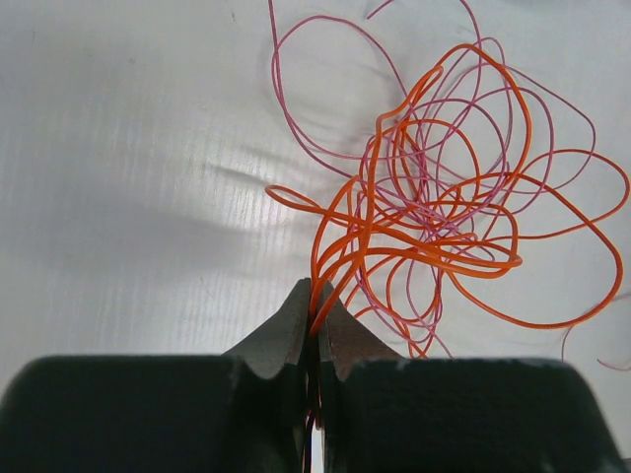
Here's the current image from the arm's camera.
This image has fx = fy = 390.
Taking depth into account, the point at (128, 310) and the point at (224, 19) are 141 millimeters apart.
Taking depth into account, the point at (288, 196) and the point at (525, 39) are 185 millimeters apart.
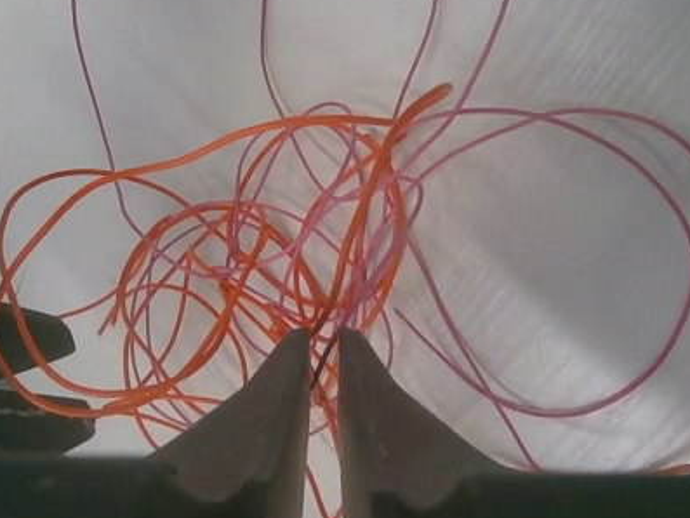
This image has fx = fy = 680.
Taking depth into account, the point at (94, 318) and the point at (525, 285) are 199 millimeters apart.
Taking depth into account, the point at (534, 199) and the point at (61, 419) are 136 millimeters apart.
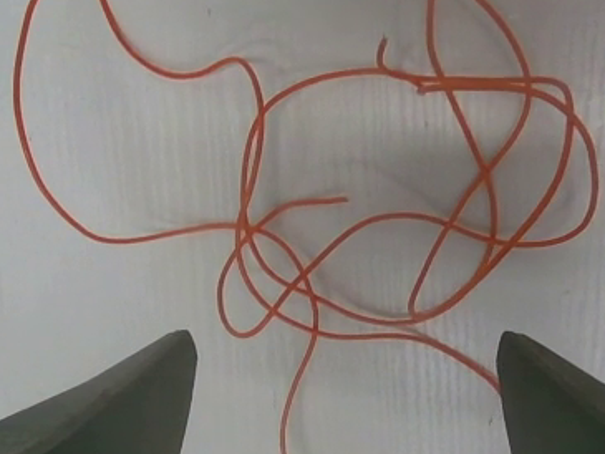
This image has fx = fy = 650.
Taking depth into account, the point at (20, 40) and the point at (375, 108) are 137 millimeters apart.
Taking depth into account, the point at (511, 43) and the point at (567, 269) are 74 millimeters apart.
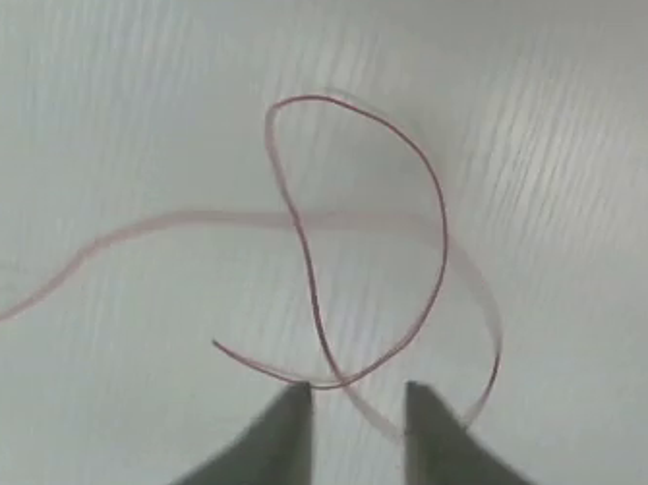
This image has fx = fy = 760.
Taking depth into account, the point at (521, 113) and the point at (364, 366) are 104 millimeters apart.
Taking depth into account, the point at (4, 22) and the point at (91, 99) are 37 millimeters apart.
